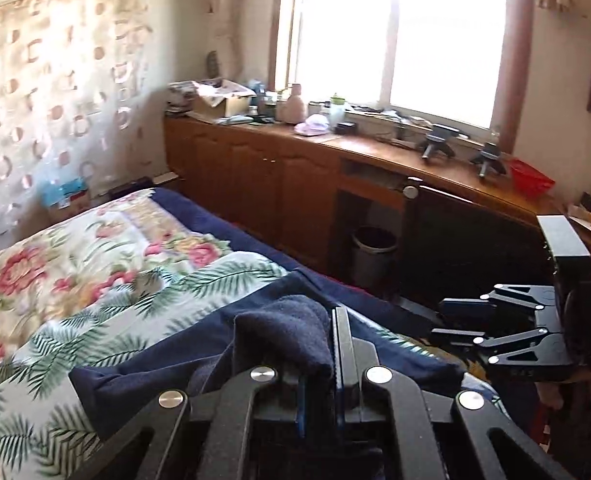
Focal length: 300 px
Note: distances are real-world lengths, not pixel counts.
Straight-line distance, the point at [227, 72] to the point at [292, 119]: 71.4 cm.
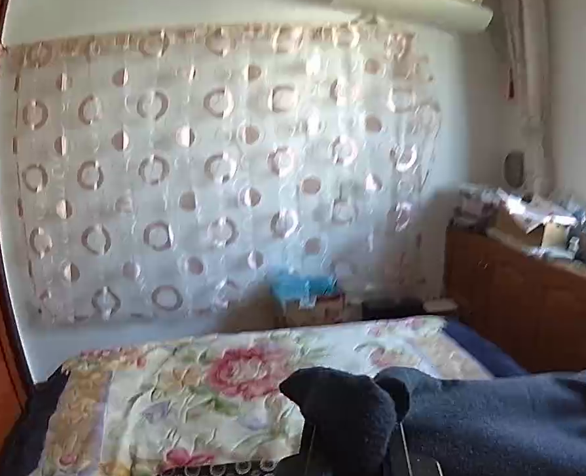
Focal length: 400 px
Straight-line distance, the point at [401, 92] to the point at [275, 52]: 67.4 cm.
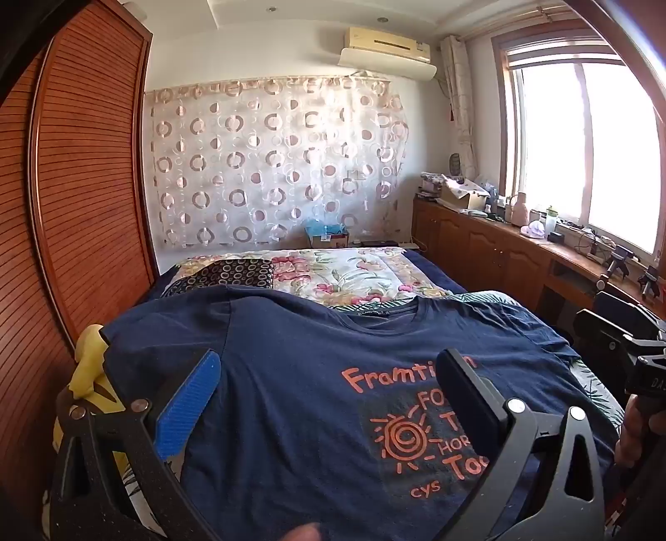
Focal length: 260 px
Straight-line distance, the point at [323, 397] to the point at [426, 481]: 14.8 cm.
